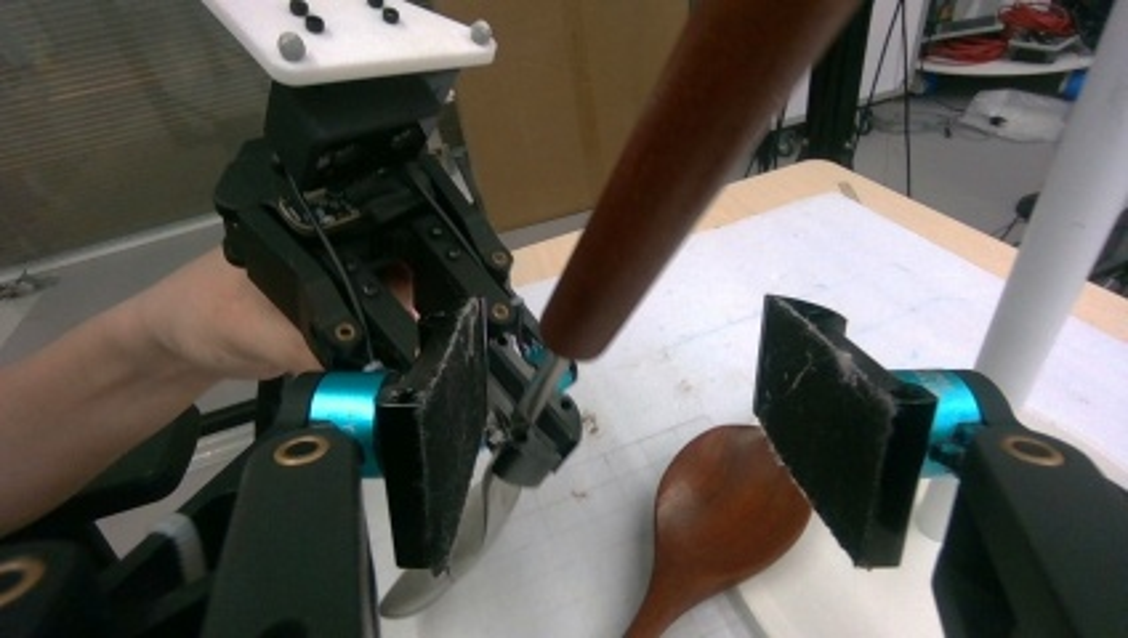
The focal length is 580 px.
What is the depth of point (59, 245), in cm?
224.4
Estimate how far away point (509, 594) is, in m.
0.29
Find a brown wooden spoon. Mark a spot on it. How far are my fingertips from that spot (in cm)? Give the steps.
Where the fingertips would meet: pixel (610, 351), depth ~ 11.2 cm
Brown wooden spoon: pixel (730, 501), depth ~ 29.6 cm
Ahead = object depth - fingertip depth = 29.6 - 11.2 = 18.4 cm
Right of the fingertips ~ 7.6 cm
Down from the fingertips ~ 8.8 cm
Total distance = sqrt(ahead**2 + right**2 + down**2) = sqrt(18.4**2 + 7.6**2 + 8.8**2) = 21.8 cm
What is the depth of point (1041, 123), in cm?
201.2
